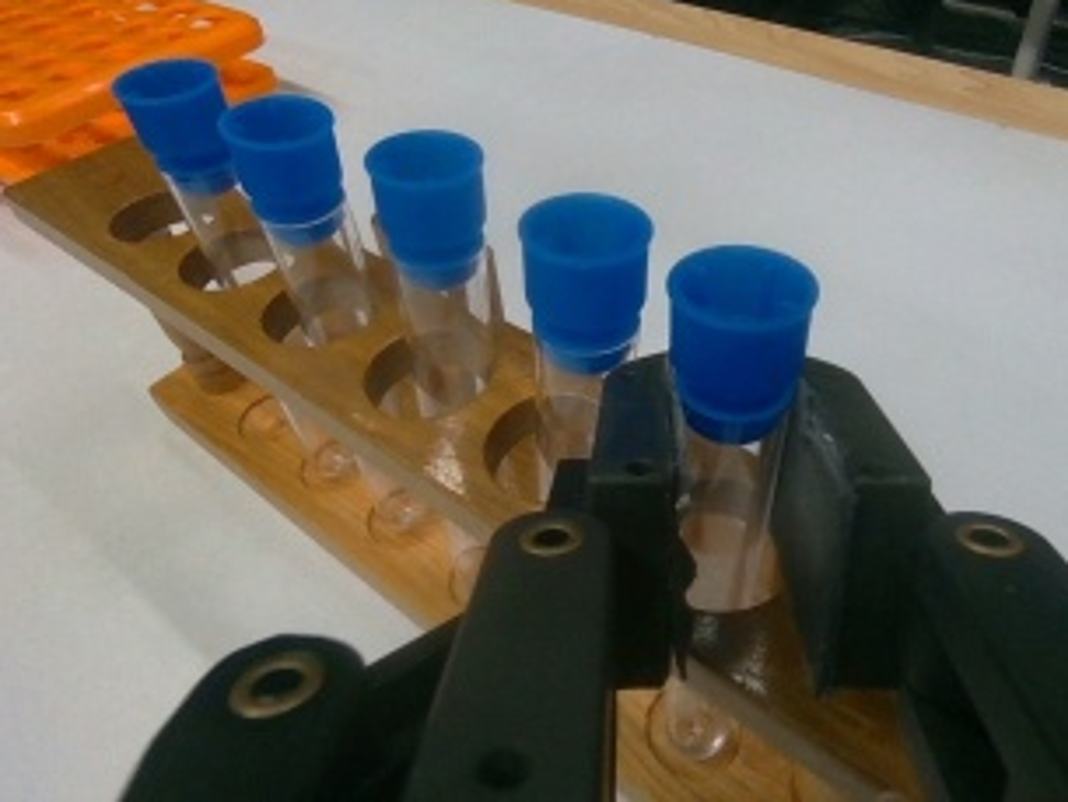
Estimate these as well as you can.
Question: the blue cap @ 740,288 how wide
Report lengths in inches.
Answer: about 0.5 inches

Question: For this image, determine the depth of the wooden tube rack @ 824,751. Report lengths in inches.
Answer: about 3.2 inches

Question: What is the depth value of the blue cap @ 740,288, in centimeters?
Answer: about 8.1 centimeters

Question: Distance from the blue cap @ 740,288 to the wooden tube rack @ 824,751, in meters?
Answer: about 0.051 meters

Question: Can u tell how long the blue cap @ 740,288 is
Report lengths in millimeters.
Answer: about 21 millimeters

